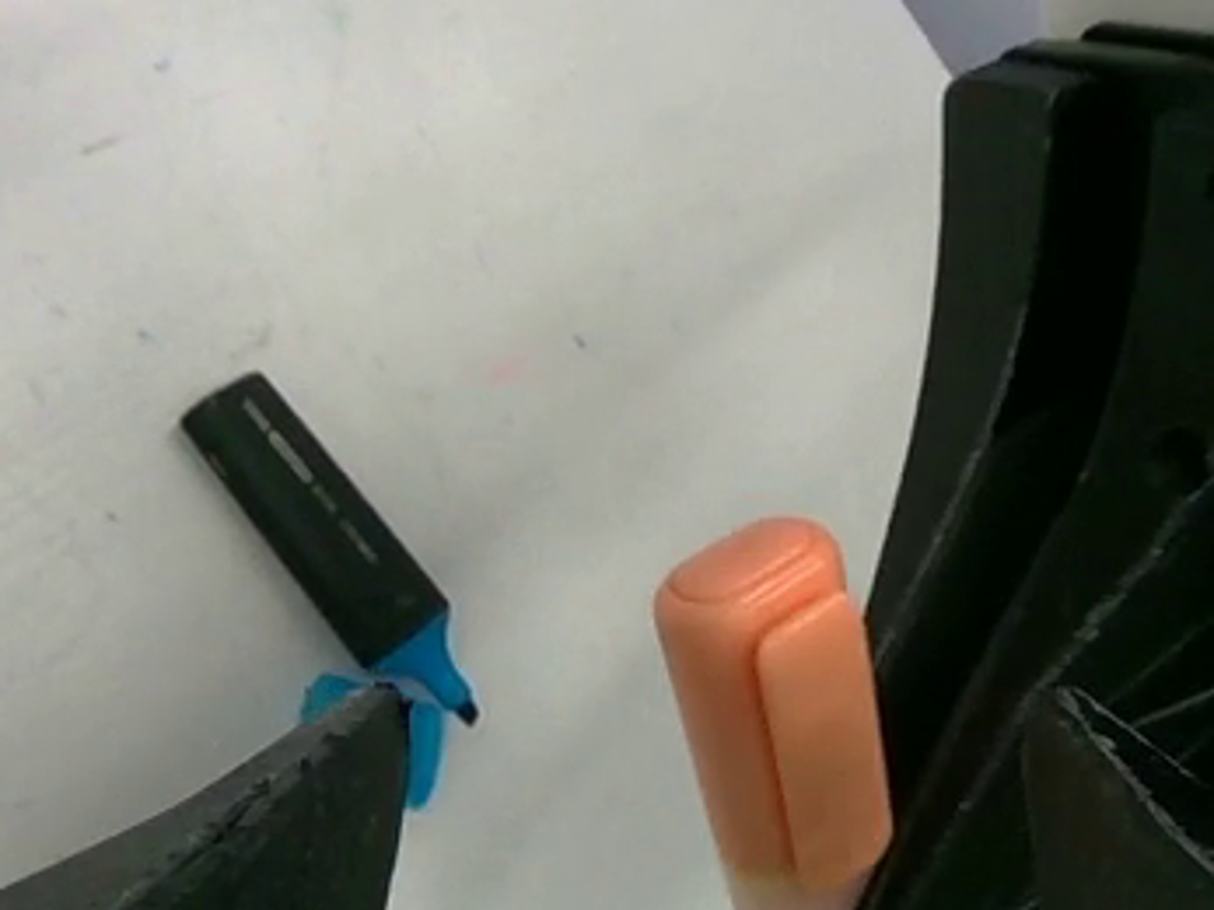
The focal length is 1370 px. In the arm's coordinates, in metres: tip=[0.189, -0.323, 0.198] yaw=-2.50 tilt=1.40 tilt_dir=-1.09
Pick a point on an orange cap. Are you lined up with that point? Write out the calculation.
Orange cap: at (764, 638)
Spot straight below the gripper: (737, 708)
Gap right in the image: about -0.002 m
Gap up in the image: about 0.005 m
Image right, in the arm's axes = (cos(yaw), sin(yaw)) = (cos(-2.50), sin(-2.50)) = (-0.801, -0.598)
Image up, in the arm's axes = (-sin(yaw), cos(yaw)) = (0.598, -0.801)
Move = gap right * image right + gap up * image up = -0.002 * (-0.801, -0.598) + 0.005 * (0.598, -0.801) = (0.005, -0.003) m
Target = tip + move = (0.189, -0.323) + (0.005, -0.003) = (0.194, -0.326) m
Length of the move = sqrt(0.005^2 + (-0.003)^2) = 0.006 m
Lined up (within 0.02 m)? 0.006 < 0.02, so yes
